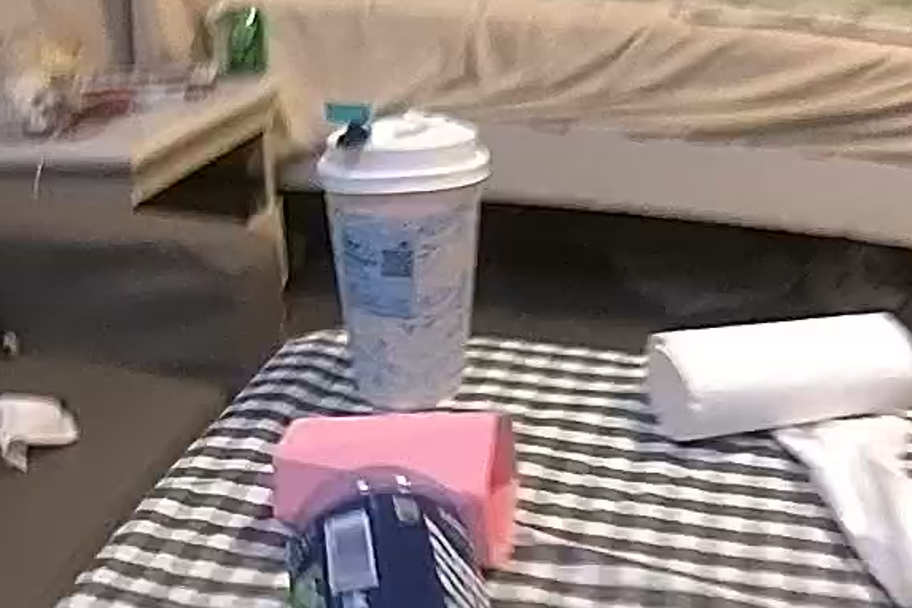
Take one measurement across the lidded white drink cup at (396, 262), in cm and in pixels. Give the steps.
Real size ≈ 7.4 cm
Edges: (335, 272), (478, 250)
Size in the image = sqrt((478 - 335)^2 + (272 - 250)^2) = 145 px
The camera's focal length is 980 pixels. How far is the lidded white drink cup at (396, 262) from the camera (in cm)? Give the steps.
Depth = focal length * real size / size in the image = 980 * 7.4 / 145 = 50.0 cm
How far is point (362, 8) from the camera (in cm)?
153.7
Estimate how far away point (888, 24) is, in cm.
159.6
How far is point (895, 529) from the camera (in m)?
0.410
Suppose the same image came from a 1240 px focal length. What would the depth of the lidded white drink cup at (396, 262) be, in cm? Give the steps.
Depth = focal length * real size / size in the image = 1240 * 7.4 / 145 = 63.3 cm
